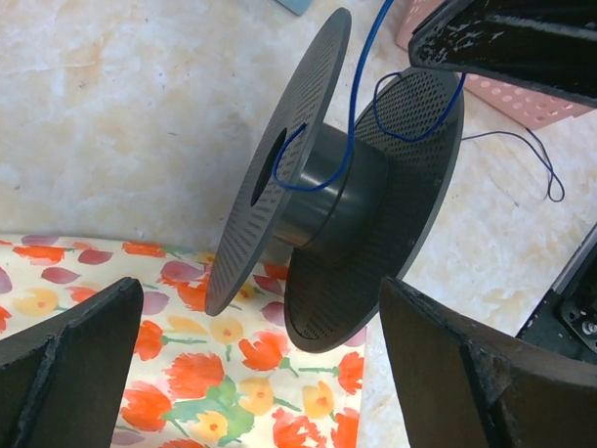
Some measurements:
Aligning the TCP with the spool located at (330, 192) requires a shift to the right.
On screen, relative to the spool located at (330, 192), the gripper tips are lower.
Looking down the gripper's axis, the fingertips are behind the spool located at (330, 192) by 3.7 inches.
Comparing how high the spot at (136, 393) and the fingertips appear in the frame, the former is lower.
